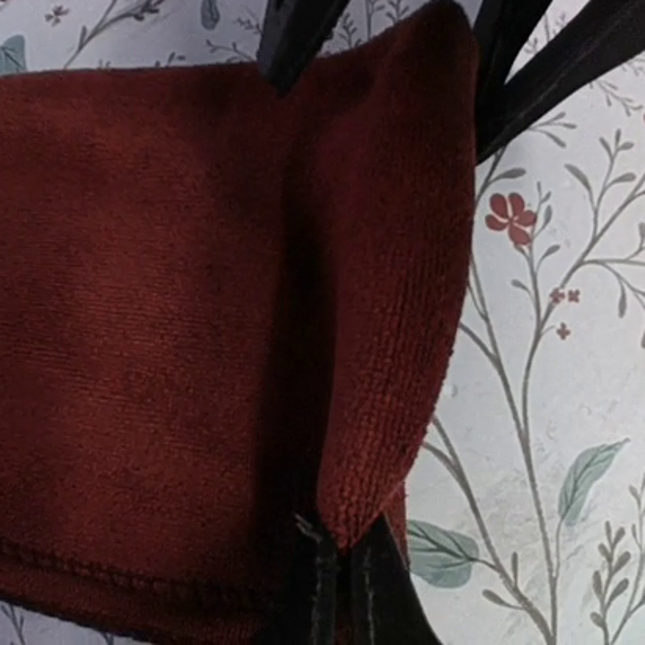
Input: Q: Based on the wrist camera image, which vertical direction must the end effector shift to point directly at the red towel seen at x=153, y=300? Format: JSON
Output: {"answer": "up"}
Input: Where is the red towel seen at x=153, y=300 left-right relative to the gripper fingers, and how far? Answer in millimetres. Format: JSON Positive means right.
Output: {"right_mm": -45}
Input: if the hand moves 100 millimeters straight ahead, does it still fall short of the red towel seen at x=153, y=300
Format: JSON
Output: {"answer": false}
